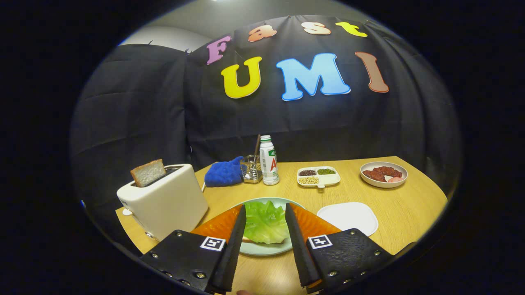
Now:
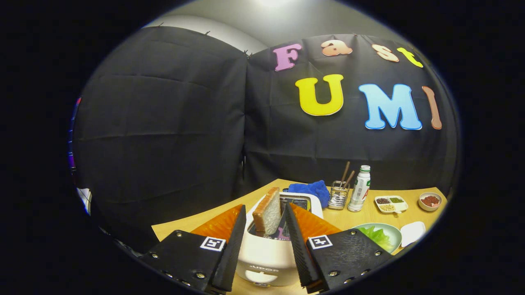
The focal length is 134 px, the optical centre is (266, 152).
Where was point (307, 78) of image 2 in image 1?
[230, 65]
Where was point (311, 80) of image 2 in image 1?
[234, 67]
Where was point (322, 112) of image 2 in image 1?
[243, 94]
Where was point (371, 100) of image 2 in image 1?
[288, 73]
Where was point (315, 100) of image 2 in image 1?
[236, 84]
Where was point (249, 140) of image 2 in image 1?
[190, 131]
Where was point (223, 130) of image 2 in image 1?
[165, 126]
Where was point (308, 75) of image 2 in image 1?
[232, 62]
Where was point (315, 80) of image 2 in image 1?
[237, 66]
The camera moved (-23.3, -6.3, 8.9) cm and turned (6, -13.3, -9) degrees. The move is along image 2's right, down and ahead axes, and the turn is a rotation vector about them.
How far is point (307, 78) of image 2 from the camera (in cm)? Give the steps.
Match in image 1: (230, 65)
Lens distortion: too large to triangulate
Depth by eye ≈ 73.0 cm
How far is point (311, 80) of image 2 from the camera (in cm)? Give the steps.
Match in image 1: (234, 67)
Lens distortion: too large to triangulate
Depth by eye ≈ 71.2 cm
